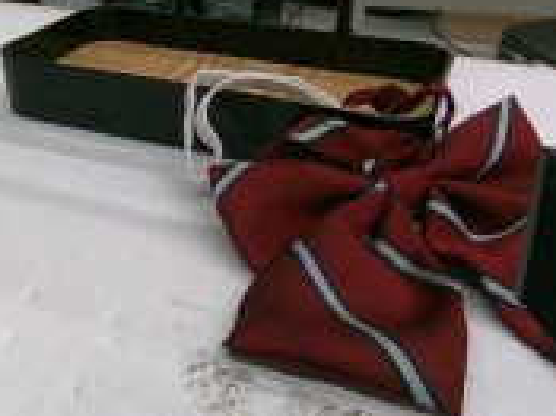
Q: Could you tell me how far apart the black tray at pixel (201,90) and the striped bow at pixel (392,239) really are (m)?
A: 0.099 metres
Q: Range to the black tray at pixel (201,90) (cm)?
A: 27.7 centimetres
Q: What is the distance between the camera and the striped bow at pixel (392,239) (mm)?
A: 233 millimetres
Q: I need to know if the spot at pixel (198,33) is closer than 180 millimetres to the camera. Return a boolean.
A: false
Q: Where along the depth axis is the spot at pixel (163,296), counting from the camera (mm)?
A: 210 millimetres
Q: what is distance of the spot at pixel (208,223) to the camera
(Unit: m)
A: 0.247 metres
